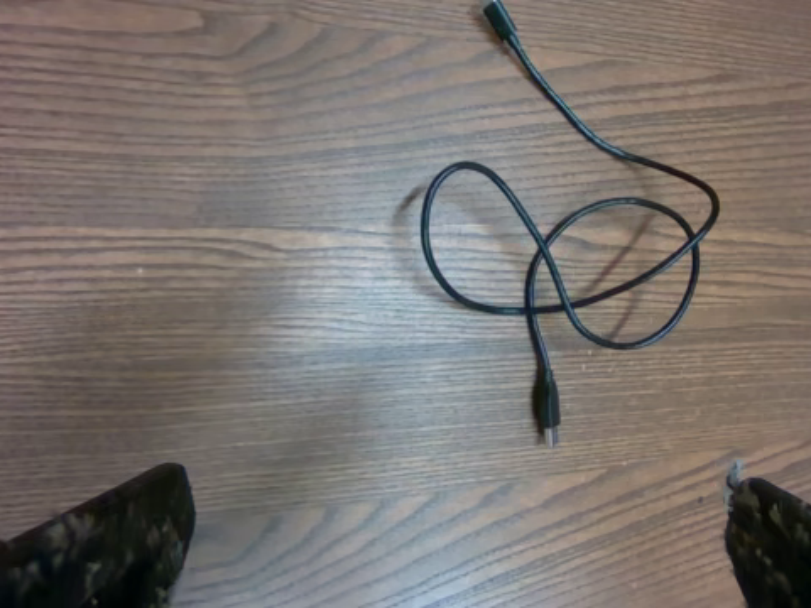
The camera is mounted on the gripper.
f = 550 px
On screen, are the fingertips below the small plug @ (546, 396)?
yes
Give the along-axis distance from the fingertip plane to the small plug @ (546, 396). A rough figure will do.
around 221 mm
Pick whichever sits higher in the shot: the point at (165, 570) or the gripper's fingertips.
the gripper's fingertips
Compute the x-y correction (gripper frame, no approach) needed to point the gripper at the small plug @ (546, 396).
right by 51 mm, down by 136 mm
